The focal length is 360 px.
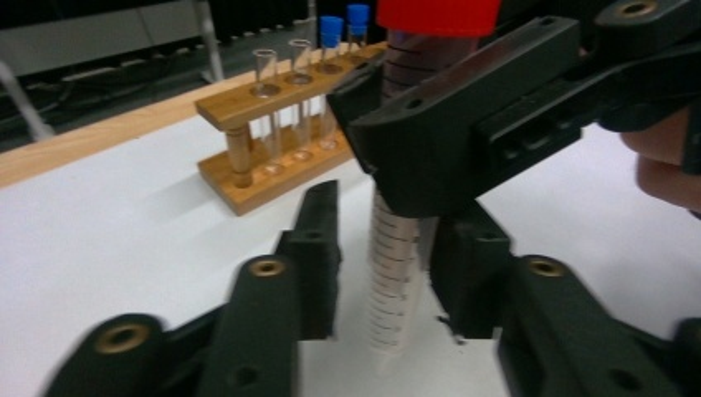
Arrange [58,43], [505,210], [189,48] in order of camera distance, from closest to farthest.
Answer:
[505,210] < [58,43] < [189,48]

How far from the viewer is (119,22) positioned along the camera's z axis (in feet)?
4.62

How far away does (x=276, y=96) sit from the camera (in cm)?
25.1

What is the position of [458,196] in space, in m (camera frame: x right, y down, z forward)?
(0.020, -0.001, 0.067)

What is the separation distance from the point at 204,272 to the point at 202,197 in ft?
0.25

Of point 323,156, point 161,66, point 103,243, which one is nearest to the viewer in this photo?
point 103,243

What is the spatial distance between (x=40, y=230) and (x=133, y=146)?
112 mm

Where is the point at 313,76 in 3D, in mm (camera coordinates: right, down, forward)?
(-29, -94, 275)

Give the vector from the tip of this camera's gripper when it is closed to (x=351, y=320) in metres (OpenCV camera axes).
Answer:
(-0.009, 0.067, 0.107)

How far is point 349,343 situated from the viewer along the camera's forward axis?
21.0 cm

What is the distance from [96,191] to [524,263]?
1.103ft

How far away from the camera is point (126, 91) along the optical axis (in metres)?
1.71

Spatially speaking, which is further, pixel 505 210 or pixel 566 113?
pixel 505 210

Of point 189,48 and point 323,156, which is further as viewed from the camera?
point 189,48

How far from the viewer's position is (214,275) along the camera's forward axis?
0.24 meters

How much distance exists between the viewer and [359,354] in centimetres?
20.5

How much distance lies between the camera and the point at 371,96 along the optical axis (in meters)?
0.08

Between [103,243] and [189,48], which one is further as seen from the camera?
[189,48]

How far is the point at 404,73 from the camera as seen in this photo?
7.4cm

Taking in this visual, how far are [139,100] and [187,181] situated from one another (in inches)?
65.03

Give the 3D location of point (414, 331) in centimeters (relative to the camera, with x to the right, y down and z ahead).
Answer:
(3.8, 8.0, 21.6)

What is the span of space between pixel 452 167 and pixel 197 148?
0.33 metres

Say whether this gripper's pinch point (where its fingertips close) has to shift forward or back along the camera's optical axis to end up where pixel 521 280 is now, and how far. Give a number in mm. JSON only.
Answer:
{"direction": "back", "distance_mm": 49}

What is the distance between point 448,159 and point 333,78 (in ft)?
0.76

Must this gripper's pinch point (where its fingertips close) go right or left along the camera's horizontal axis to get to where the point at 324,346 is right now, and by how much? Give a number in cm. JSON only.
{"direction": "left", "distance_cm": 2.4}

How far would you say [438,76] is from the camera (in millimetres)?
66

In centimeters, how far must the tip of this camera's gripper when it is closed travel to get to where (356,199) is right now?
18.9
